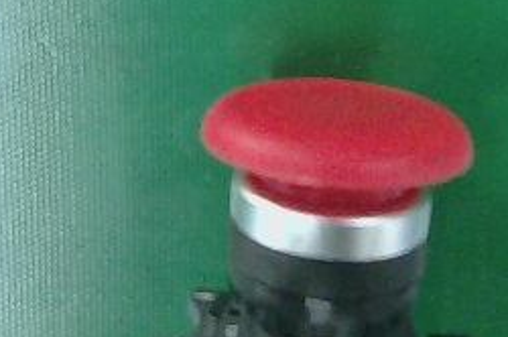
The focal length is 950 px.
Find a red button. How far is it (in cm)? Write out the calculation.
Location: (324, 145)
Endpoints: (201, 136), (473, 157)
Apparent span = √((473 - 201)² + (157 - 136)²) = 273 px
Real span ≈ 4.2 cm
Distance = focal length × real span / apparent span = 950 × 4.2 / 273 = 14.6 cm
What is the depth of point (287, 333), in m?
0.143
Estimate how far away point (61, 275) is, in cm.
17.0
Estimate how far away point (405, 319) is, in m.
0.149
